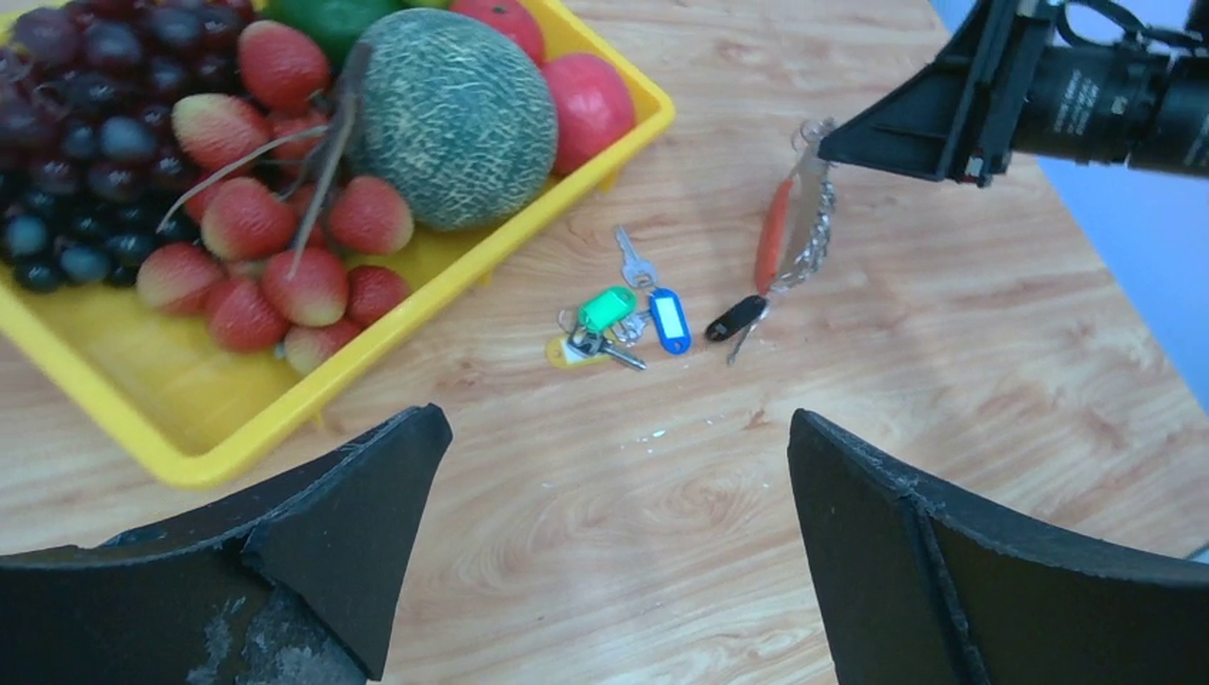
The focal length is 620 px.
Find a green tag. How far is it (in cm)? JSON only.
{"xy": [615, 303], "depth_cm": 41.3}
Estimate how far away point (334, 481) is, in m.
0.096
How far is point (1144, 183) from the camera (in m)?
0.667
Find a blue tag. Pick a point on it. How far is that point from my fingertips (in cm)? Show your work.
Where the fingertips would meet: pixel (609, 421), depth: about 14.9 cm
Blue tag: pixel (665, 303), depth: about 42.5 cm
Forward = object depth - fingertip depth = 42.5 - 14.9 = 27.6 cm
Right of the fingertips: about 3.5 cm
Down from the fingertips: about -4.9 cm
Distance = sqrt(forward^2 + right^2 + down^2) = sqrt(27.6^2 + 3.5^2 + (-4.9)^2) = 28.2 cm
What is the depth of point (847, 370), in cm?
46.6
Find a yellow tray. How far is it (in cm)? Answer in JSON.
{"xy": [194, 406], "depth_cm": 30.4}
